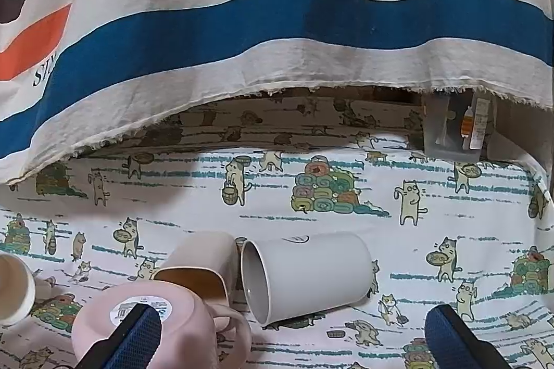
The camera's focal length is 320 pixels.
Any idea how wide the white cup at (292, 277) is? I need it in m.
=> Roughly 0.071 meters.
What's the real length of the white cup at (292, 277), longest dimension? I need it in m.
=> Approximately 0.132 meters.
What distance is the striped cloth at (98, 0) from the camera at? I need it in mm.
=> It's roughly 219 millimeters from the lens.
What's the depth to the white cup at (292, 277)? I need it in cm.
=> About 26.7 centimeters from the camera.
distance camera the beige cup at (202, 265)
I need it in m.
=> The beige cup at (202, 265) sits about 0.265 meters away.
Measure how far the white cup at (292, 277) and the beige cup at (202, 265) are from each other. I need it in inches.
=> Roughly 3.0 inches in a straight line.
